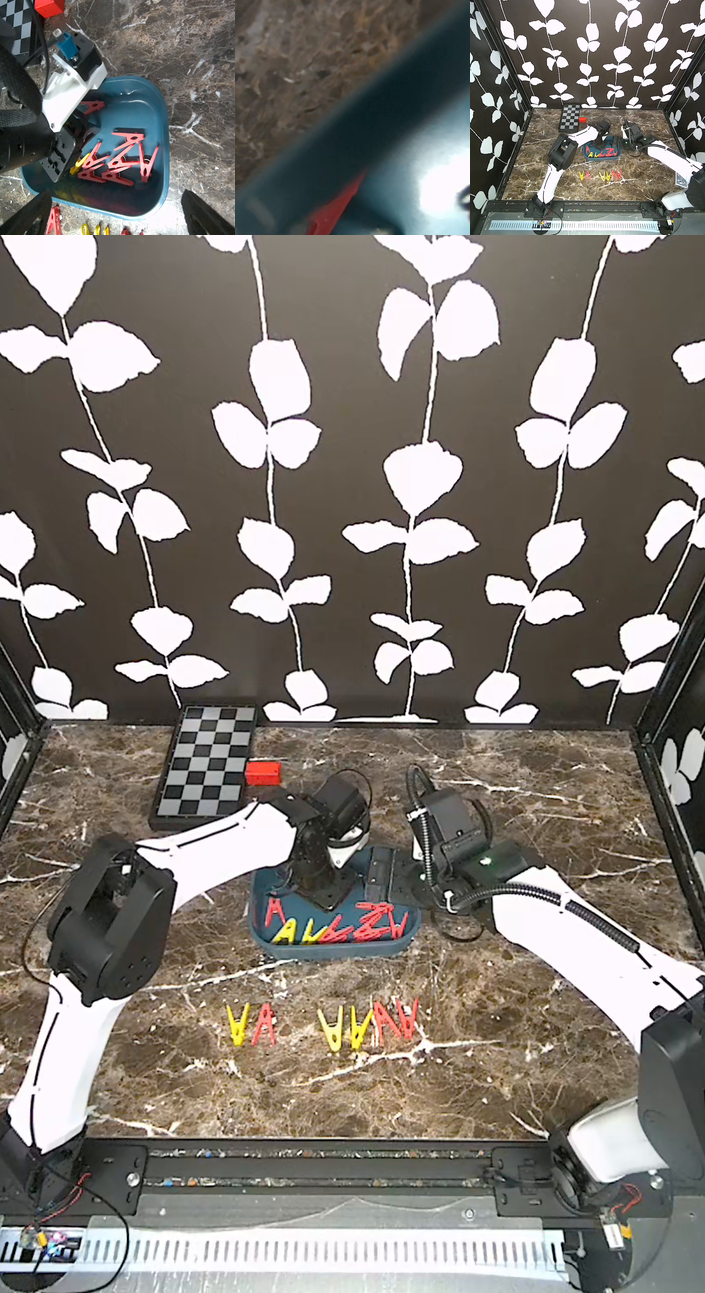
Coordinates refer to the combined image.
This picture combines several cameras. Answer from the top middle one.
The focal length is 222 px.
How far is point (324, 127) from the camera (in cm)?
8.7
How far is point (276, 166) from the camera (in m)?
0.09
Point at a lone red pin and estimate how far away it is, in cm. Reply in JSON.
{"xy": [323, 225], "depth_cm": 9.3}
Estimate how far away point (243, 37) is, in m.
0.08
